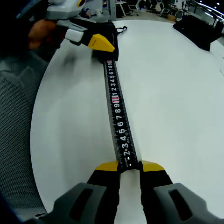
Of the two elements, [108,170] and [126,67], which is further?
[126,67]

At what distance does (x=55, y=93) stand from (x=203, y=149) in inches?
12.16

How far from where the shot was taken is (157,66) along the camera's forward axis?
0.592 ft

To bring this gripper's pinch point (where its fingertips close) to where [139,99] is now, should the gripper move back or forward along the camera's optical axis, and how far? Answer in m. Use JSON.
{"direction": "forward", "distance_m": 0.034}

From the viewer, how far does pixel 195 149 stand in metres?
0.106

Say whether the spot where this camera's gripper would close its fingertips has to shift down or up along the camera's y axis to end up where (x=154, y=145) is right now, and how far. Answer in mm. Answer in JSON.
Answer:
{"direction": "up", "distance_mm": 19}

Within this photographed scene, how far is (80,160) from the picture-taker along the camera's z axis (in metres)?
0.132

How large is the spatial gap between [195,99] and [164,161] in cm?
13.0

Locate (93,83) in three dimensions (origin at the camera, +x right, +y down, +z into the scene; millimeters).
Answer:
(-35, -54, 183)

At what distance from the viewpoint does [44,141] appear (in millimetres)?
154

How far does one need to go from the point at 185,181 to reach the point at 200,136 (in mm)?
80

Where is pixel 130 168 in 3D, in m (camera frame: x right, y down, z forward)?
(0.020, 0.068, 0.104)

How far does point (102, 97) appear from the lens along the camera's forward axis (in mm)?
167

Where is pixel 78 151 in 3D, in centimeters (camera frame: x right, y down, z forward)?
(-5.4, 6.0, 13.8)

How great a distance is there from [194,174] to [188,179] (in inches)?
0.54

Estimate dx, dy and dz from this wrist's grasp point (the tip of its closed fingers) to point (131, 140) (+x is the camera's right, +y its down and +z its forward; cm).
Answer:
(0.2, -2.9, 0.0)

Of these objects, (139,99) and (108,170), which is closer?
(108,170)

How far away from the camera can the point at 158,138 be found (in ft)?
0.415

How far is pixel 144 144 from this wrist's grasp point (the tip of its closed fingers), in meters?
0.030

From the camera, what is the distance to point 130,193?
102mm

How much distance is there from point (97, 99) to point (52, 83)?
0.484 ft

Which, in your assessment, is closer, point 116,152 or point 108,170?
point 108,170

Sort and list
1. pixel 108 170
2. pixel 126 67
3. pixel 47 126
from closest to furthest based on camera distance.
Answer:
pixel 108 170 → pixel 47 126 → pixel 126 67

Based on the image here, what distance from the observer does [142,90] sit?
0.161 metres

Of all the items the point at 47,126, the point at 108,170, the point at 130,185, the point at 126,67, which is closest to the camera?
the point at 108,170

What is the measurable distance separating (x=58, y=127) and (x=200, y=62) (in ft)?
1.279

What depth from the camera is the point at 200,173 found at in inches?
3.42
